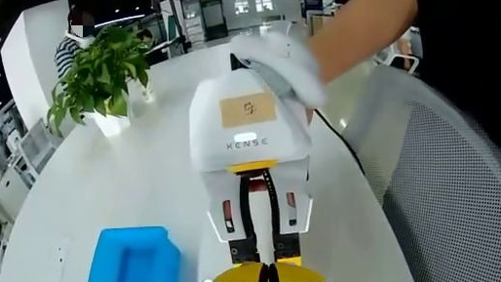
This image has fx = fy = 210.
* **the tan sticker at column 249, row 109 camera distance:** 4 inches.
